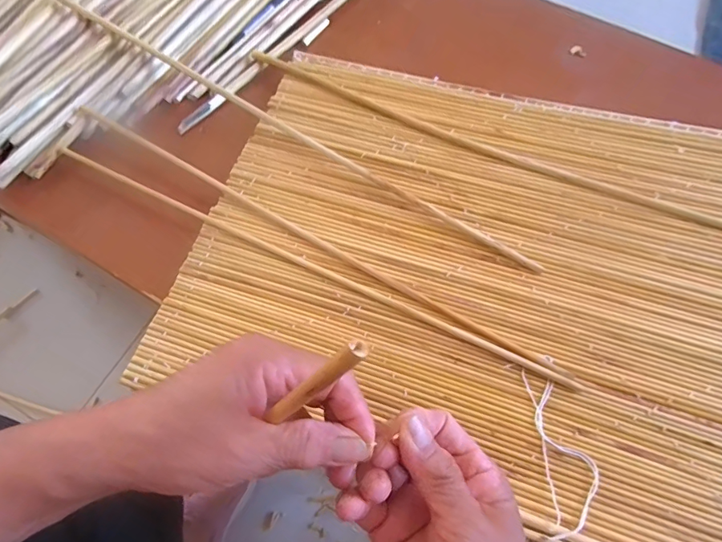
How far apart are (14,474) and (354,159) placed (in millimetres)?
387

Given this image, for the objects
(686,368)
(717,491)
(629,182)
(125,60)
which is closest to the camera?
(717,491)

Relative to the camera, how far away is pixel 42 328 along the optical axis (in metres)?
0.802

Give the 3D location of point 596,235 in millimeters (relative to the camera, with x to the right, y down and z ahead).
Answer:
(220, -31, 447)

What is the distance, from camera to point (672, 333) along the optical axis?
40.0cm

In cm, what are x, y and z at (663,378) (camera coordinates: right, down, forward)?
(24.7, 8.9, 38.3)

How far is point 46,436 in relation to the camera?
0.194 m

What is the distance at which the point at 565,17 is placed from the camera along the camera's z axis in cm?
58.0

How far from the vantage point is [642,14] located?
126.2cm

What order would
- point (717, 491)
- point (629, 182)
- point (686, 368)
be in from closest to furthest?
point (717, 491) → point (686, 368) → point (629, 182)

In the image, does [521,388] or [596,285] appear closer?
[521,388]

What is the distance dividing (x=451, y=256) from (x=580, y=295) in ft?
0.384

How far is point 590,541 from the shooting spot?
0.317 m

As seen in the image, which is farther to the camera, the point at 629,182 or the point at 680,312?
the point at 629,182

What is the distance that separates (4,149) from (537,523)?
0.600 m

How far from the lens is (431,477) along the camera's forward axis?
0.217 metres

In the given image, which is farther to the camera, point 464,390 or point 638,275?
point 638,275

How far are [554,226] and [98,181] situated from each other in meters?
0.460

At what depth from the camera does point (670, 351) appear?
394 millimetres

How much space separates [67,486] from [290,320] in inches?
8.67

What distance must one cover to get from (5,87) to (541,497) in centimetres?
64.5

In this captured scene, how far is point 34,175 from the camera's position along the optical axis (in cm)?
45.9

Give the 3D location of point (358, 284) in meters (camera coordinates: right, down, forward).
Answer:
(-0.003, 0.014, 0.416)
